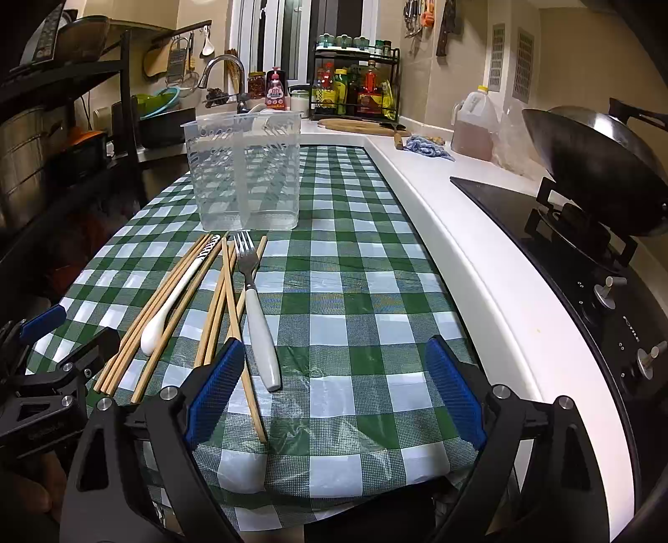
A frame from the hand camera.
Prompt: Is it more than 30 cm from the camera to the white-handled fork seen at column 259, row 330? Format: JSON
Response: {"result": false}

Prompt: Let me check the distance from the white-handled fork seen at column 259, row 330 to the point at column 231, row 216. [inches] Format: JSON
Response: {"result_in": 7.5}

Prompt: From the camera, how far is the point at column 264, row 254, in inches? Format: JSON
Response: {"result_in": 11.4}

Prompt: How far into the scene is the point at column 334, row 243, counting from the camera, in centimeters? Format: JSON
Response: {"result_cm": 31.4}

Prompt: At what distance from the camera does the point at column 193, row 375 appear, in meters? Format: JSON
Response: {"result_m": 0.077}

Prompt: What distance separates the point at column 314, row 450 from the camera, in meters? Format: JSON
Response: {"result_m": 0.134}

